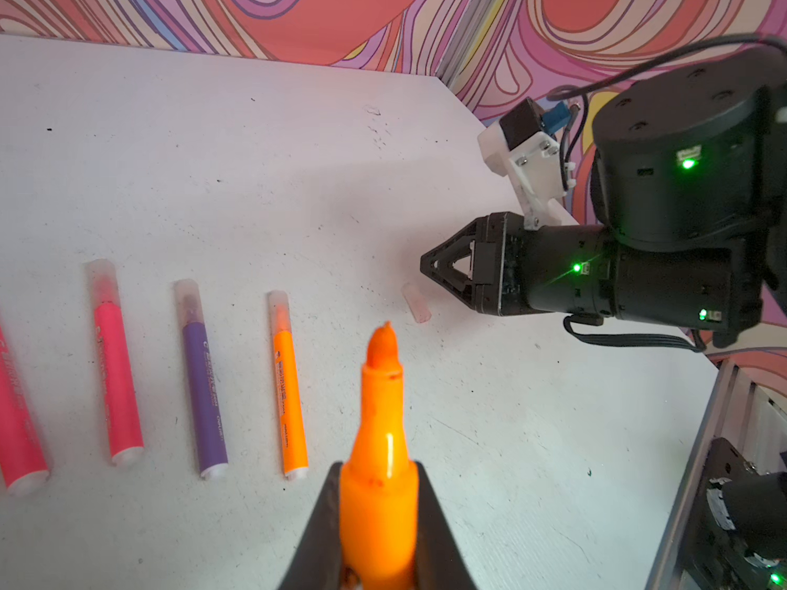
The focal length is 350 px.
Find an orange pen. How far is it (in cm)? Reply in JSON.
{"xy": [378, 485], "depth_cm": 6.6}
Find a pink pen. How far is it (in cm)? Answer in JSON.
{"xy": [14, 433], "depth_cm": 18.3}
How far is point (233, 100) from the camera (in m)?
0.441
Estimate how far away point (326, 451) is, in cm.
25.0
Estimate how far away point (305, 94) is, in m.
0.519
